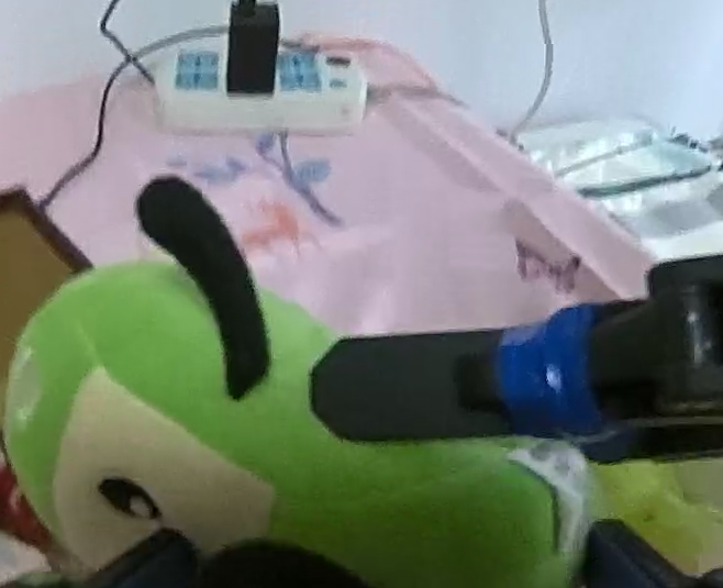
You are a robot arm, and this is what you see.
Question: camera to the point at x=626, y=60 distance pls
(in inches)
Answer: Approximately 41.7 inches.

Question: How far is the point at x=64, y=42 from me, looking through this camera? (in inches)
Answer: Its depth is about 23.7 inches.

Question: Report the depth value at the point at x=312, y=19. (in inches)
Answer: Roughly 28.8 inches.

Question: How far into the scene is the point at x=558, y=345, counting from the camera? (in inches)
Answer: The point at x=558, y=345 sits about 4.4 inches away.

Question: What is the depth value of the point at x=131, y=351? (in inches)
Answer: Somewhere near 5.7 inches.

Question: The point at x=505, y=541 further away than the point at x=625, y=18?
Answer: No.

